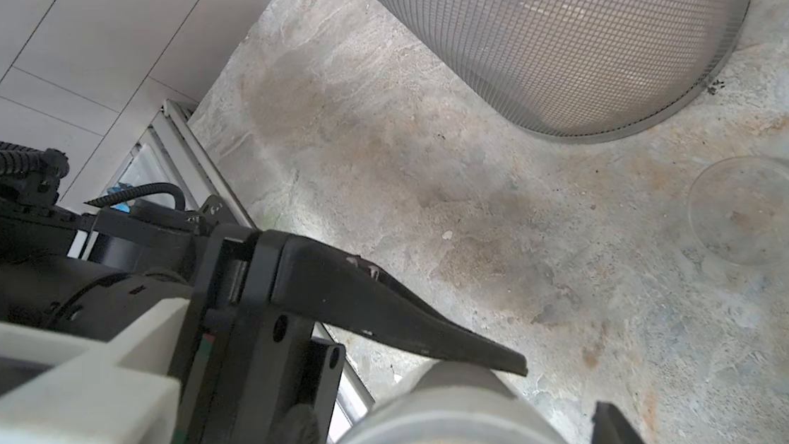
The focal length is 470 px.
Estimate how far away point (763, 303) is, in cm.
27.7
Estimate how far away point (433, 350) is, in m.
0.157
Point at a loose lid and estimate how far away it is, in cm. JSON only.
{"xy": [749, 208], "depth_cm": 29.5}
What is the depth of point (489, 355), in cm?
16.4
